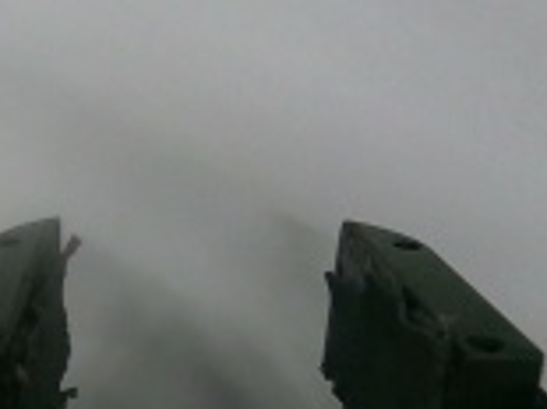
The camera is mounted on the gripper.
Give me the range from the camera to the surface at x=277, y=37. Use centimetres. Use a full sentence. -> The surface at x=277, y=37 has a depth from the camera of 15.3 centimeters.
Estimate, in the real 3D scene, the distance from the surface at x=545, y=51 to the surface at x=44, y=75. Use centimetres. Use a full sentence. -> Between the surface at x=545, y=51 and the surface at x=44, y=75, the distance is 9.6 centimeters.
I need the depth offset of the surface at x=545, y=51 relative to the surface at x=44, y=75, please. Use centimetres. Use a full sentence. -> The extra depth of the surface at x=545, y=51 over the surface at x=44, y=75 is 2.3 centimeters.
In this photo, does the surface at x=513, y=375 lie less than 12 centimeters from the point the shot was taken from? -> yes
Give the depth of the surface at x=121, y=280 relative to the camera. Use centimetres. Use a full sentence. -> From where the picture was taken, the surface at x=121, y=280 is about 12.2 centimeters away.
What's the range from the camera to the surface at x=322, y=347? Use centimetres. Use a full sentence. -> The distance between the camera and the surface at x=322, y=347 comes out to 12.5 centimeters.
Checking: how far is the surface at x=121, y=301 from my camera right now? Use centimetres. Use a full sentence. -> The distance between the lens and the surface at x=121, y=301 is 12.0 centimeters.
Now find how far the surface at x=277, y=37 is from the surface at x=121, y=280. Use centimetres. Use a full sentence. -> The distance separating the surface at x=121, y=280 and the surface at x=277, y=37 is roughly 5.9 centimeters.
